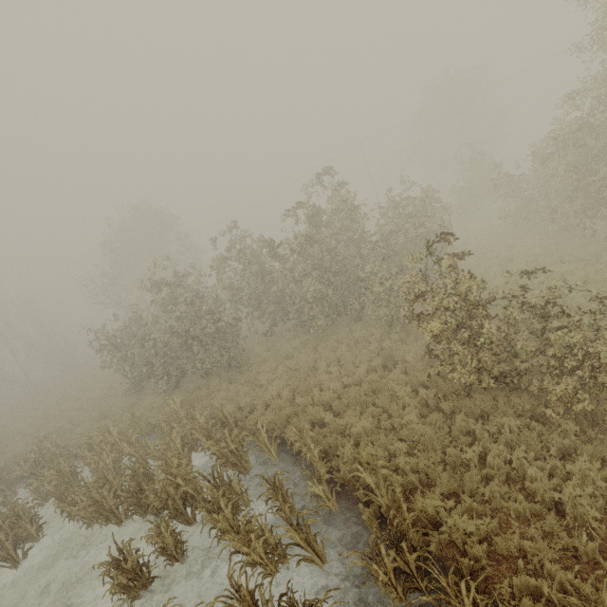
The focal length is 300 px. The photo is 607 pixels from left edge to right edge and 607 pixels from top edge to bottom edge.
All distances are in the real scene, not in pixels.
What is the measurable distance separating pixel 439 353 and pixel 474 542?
12.5 feet

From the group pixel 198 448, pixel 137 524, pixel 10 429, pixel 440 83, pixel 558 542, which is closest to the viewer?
pixel 558 542

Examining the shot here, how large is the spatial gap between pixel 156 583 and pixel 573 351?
10.8 meters

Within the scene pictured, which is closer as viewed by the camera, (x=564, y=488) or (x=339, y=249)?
(x=564, y=488)

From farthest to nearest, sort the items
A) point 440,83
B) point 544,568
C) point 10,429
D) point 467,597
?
1. point 440,83
2. point 10,429
3. point 544,568
4. point 467,597

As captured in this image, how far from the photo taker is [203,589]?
6902 millimetres

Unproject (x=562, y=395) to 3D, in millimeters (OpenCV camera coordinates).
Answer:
(5405, 1907, 6324)

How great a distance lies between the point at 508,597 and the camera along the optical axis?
4586 millimetres

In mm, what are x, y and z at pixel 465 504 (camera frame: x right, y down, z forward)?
(3074, 3813, 5770)

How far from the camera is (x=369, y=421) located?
835 cm

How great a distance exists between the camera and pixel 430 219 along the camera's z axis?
49.9 feet

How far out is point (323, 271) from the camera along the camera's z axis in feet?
45.9

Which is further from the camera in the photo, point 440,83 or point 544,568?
point 440,83

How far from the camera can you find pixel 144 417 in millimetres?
14445

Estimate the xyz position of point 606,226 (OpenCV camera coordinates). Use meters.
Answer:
(14.27, -3.64, 14.30)

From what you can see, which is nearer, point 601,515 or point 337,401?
point 601,515

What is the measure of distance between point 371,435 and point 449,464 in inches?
84.1

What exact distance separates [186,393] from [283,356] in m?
5.43

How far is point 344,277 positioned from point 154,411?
12.1 m

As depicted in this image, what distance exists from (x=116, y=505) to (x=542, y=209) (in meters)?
22.4

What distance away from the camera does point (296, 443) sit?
789 cm

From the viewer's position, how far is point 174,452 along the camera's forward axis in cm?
950

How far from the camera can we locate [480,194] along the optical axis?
25.5 m
